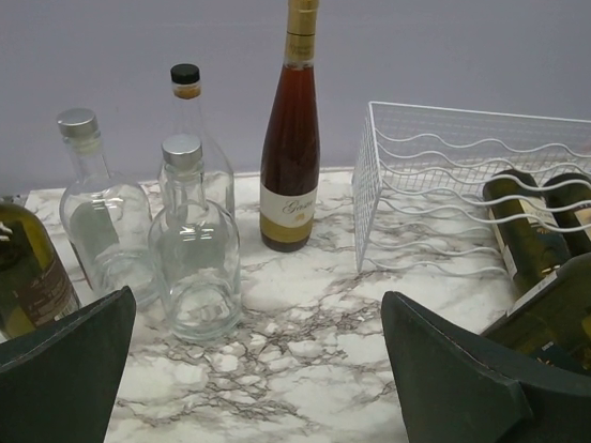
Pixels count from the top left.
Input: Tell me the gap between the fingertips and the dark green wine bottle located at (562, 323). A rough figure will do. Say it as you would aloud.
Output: Twenty-four centimetres
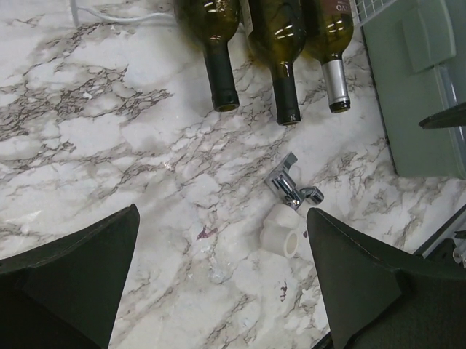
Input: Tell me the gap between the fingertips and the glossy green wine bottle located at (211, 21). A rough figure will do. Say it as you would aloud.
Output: Twenty-four centimetres
